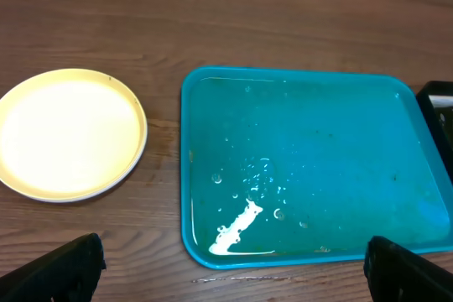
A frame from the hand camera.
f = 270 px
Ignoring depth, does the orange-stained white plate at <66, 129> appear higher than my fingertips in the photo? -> Yes.
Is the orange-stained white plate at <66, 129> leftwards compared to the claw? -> yes
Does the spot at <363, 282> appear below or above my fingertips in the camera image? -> Below.
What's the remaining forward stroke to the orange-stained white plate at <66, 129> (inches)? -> 10.6 in forward.
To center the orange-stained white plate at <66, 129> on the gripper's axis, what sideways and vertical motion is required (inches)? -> 8.9 in left / 2.4 in down.
